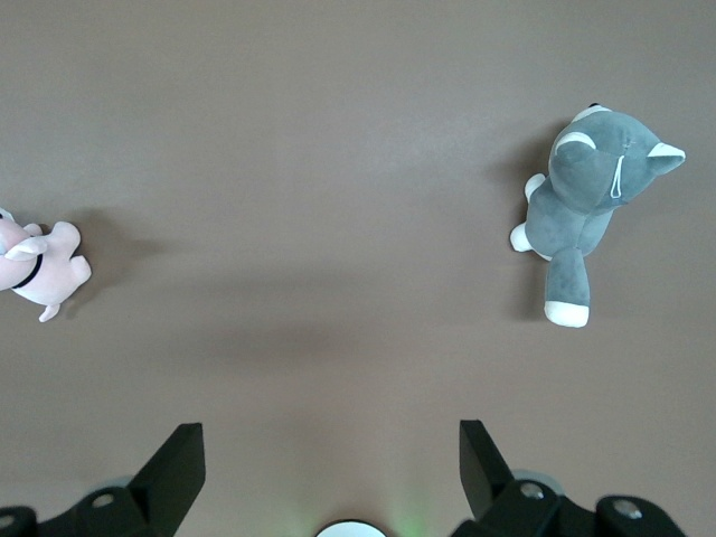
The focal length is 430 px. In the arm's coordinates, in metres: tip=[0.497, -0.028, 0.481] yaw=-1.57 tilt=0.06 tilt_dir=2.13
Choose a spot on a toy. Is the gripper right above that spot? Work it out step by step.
Toy: at (605, 157)
Spot straight below the gripper: (365, 263)
Offset right in the image ≈ 0.266 m
Offset up in the image ≈ 0.132 m
Image right, in the arm's axes = (cos(yaw), sin(yaw)) = (cos(-1.57), sin(-1.57)) = (0.001, -1.000)
Image up, in the arm's axes = (-sin(yaw), cos(yaw)) = (1.000, 0.001)
Move = offset right × image right + offset up × image up = 0.266 × (0.001, -1.000) + 0.132 × (1.000, 0.001) = (0.132, -0.266) m
Target = tip + move = (0.497, -0.028) + (0.132, -0.266) = (0.629, -0.294) m
Distance to move = √(0.132² + (-0.266)²) = 0.297 m
Lined up (within 0.02 m)? 0.297 ≥ 0.02, so no
